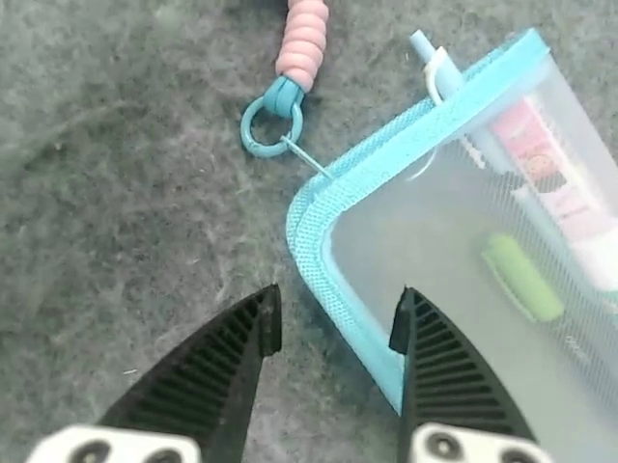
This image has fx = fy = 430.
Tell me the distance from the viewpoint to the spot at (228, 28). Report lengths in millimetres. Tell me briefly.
Looks like 164 mm.
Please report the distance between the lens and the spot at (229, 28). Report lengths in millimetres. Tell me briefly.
I'd estimate 164 mm.
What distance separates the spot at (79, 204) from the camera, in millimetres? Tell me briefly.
I'd estimate 146 mm.
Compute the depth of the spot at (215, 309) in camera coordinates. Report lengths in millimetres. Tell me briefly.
The camera is 156 mm from the spot at (215, 309).
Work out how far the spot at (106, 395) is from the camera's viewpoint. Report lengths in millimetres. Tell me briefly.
Estimated at 146 mm.
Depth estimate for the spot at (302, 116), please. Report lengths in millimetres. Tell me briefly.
Roughly 169 mm.
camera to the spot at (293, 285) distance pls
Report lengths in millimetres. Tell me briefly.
Its depth is about 163 mm.
